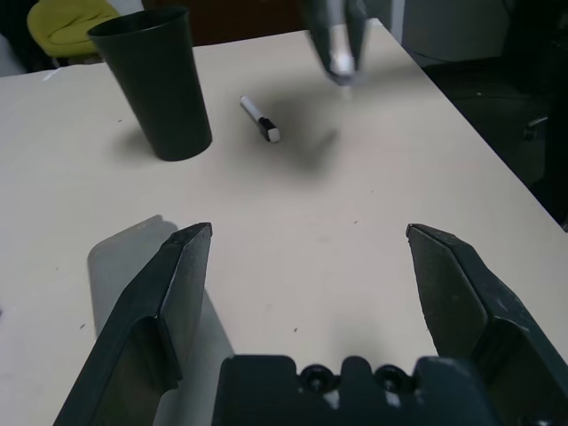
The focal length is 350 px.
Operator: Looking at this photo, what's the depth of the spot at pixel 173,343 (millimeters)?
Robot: 82mm
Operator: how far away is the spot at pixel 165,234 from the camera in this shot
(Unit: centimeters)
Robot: 22.0cm
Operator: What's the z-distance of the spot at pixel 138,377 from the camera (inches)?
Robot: 2.9in
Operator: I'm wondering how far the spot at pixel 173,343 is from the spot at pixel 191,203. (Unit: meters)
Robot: 0.212m
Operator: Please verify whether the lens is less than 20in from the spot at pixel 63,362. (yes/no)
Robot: yes
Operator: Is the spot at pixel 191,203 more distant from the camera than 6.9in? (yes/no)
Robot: yes
